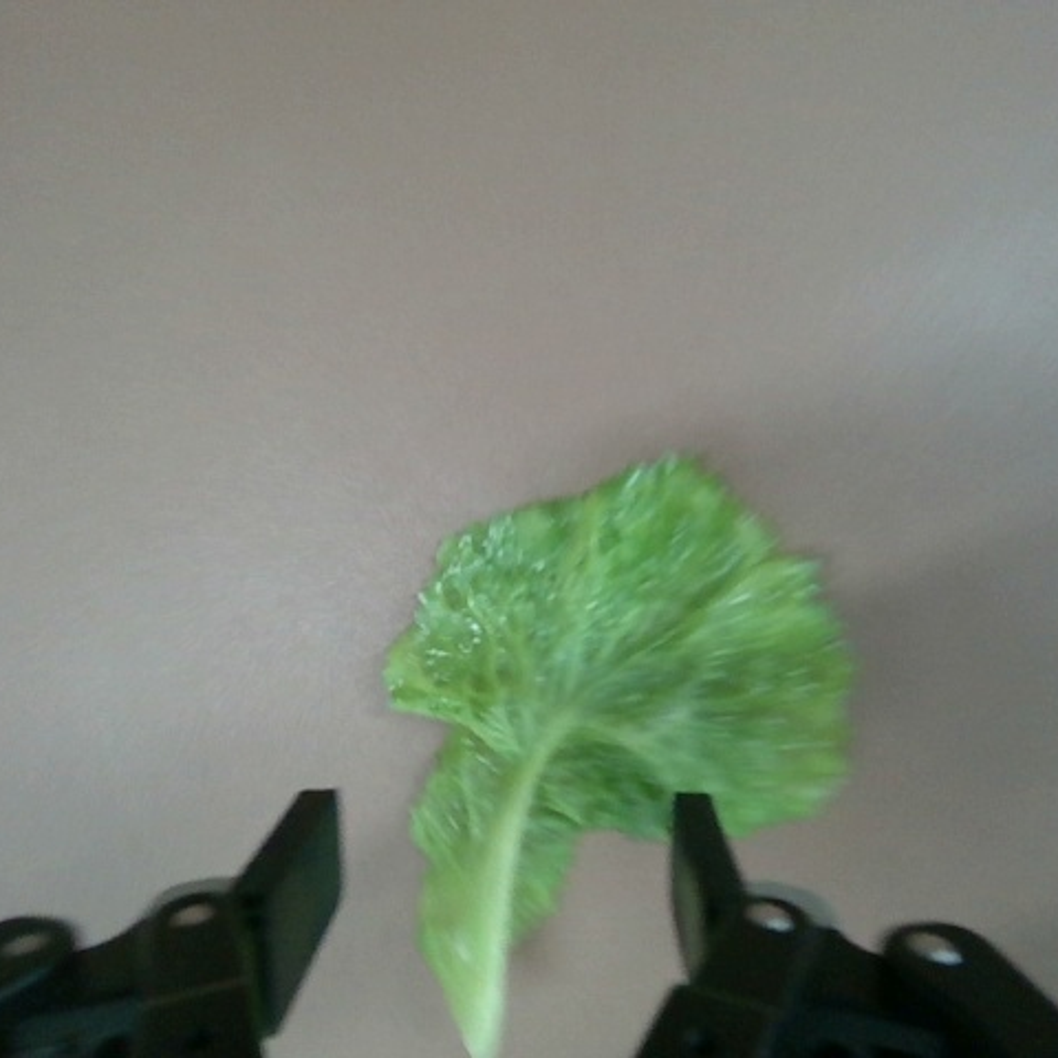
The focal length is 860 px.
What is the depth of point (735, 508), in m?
0.255
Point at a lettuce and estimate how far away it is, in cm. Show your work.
Pixel: (620, 649)
Edge pixels: (415, 838), (788, 556)
Span in the image = √((788 - 415)² + (838 - 556)²) = 468 px
True span ≈ 14.1 cm
Distance from the camera = focal length · true span / span in the image = 860 · 14.1 / 468 = 25.9 cm
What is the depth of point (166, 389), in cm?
26.8
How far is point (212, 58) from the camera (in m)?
0.267
